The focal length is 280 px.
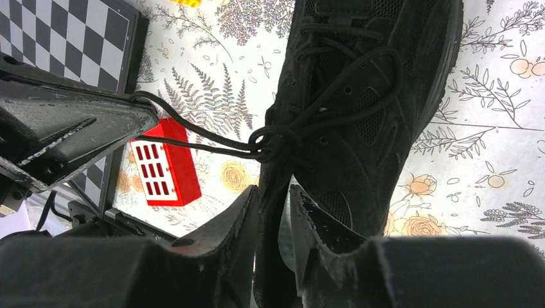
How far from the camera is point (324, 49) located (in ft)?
0.497

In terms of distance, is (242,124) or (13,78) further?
(242,124)

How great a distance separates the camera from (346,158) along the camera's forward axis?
14.9cm

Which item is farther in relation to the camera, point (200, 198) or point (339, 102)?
point (200, 198)

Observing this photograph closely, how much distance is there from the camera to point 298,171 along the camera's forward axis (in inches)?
5.86

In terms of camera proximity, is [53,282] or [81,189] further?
[81,189]

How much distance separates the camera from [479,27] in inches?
6.97

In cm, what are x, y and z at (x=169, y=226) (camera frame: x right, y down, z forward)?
(-14.7, 9.8, 38.7)

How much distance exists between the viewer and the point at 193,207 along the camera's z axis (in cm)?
35.2

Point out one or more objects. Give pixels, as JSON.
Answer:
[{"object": "thin black lace", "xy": [203, 132]}]

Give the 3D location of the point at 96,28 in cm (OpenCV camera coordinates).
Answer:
(-20.9, -15.1, 32.2)

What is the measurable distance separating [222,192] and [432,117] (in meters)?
0.224

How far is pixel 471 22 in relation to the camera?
178 mm

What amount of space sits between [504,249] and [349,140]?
4.63 inches

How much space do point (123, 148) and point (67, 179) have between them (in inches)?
8.97

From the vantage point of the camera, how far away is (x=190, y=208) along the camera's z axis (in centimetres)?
35.6

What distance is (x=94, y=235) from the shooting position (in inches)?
17.03

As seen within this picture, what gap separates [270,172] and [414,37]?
105mm
